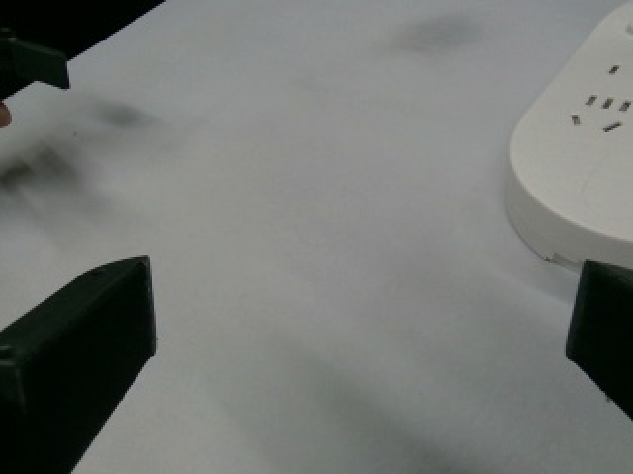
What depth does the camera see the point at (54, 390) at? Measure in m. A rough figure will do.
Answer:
0.06 meters
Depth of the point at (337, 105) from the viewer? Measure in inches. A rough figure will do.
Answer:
11 inches
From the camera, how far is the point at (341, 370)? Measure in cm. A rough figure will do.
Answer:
17 centimeters
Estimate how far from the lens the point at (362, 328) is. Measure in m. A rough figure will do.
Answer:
0.18 meters
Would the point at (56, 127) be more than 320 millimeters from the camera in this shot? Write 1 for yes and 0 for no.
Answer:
1
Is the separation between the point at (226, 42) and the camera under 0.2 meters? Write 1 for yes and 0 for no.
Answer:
0
